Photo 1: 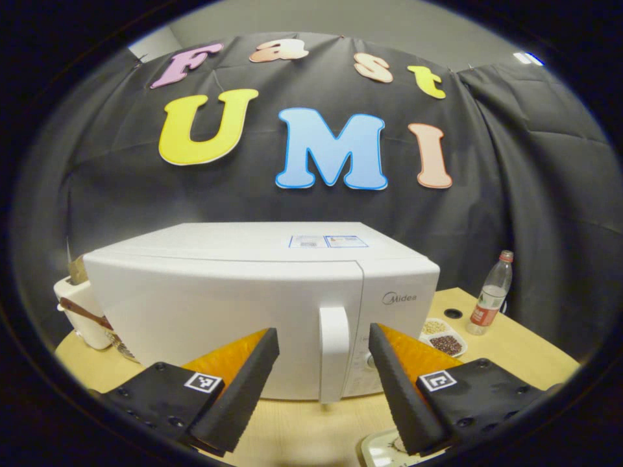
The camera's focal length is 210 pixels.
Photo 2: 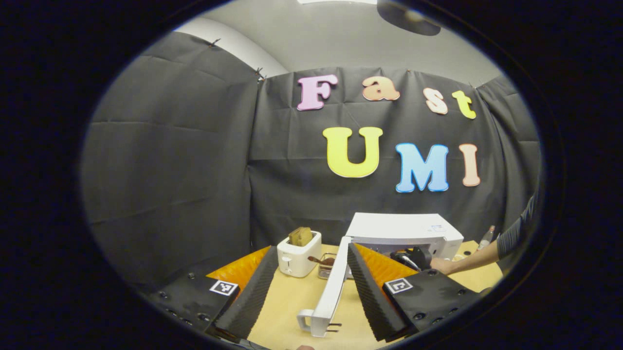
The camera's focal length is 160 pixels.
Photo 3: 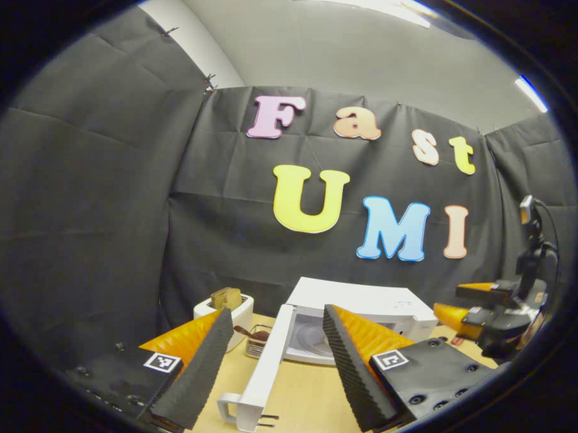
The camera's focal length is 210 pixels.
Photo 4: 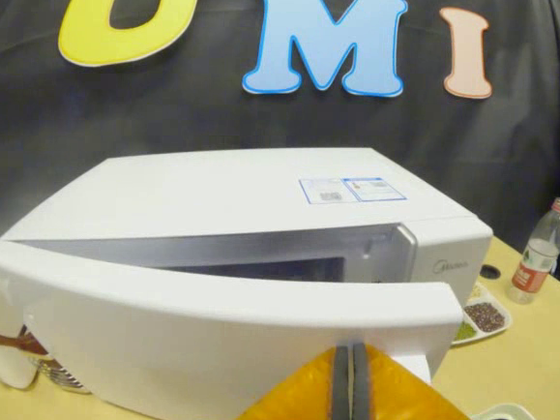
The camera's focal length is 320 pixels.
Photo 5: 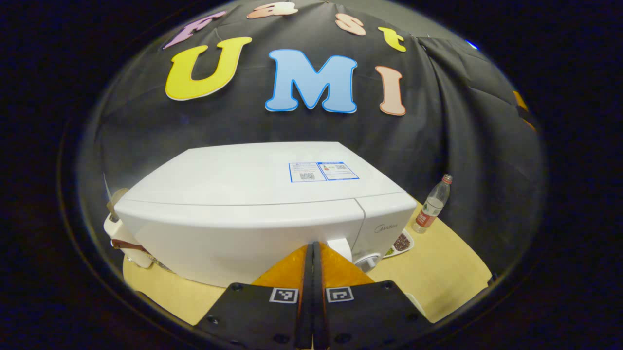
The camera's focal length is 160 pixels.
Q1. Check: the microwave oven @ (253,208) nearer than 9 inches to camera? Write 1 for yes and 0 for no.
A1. 1

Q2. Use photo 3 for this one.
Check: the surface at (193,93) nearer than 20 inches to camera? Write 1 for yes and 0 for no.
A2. 0

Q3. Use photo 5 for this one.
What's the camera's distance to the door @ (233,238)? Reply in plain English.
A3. That's 4.8 inches.

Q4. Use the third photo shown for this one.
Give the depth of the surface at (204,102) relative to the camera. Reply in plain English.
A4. About 39.5 inches from the camera.

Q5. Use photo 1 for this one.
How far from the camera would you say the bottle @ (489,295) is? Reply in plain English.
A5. Its depth is about 12.2 inches.

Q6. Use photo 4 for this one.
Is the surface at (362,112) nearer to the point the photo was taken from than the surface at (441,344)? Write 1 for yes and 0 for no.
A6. 0

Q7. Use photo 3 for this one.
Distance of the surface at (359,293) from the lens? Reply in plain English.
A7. The camera is 23.0 inches from the surface at (359,293).

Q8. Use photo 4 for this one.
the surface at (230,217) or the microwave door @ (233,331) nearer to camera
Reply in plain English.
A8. That's the microwave door @ (233,331).

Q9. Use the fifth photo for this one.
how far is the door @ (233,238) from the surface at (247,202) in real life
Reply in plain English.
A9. approx 1.7 inches

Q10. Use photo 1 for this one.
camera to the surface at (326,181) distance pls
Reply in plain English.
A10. 24.9 inches.

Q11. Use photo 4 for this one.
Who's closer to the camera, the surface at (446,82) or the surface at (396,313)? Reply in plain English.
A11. The surface at (396,313), by the look of it.

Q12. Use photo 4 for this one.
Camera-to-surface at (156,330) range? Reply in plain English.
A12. Its depth is about 5.3 inches.

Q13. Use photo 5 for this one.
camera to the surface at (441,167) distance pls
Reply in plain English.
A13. The depth is 29.2 inches.

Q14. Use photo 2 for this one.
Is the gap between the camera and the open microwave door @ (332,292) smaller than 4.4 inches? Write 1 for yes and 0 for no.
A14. 0

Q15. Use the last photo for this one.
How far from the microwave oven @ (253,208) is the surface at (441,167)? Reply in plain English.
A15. The distance is about 42.5 inches.

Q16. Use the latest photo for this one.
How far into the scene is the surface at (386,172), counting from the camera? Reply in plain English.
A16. Around 29.6 inches.

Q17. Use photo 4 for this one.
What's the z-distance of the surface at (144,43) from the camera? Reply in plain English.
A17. I'd say 18.9 inches.

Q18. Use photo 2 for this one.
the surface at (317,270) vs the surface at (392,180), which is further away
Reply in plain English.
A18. It would be the surface at (392,180).

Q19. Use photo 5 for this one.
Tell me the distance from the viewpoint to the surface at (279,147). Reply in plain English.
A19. The depth is 12.9 inches.

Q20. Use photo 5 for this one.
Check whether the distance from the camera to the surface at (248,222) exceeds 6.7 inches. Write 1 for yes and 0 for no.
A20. 0

